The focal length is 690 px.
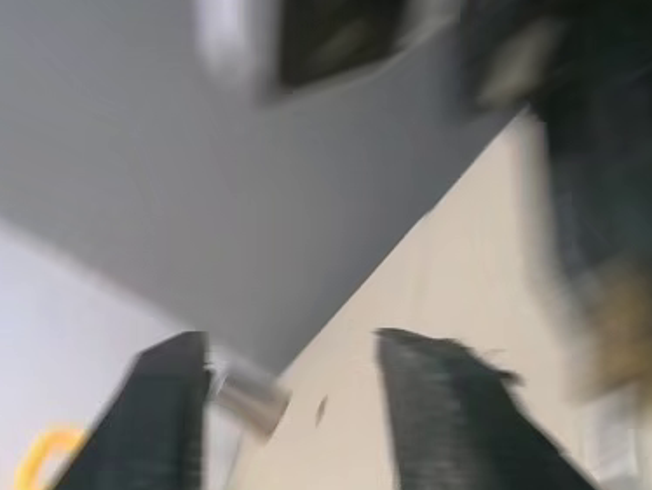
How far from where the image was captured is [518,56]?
160 mm

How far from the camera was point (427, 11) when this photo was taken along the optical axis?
160 mm

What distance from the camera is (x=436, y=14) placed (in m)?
0.163

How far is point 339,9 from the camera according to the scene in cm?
15.1

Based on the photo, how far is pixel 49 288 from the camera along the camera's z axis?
82.3 cm

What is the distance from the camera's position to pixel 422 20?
0.531 ft

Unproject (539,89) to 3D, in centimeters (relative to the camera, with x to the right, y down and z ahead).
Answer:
(4.7, -3.4, 16.3)

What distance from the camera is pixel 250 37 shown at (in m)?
0.151

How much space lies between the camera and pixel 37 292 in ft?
2.666

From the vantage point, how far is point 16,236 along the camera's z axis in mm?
831
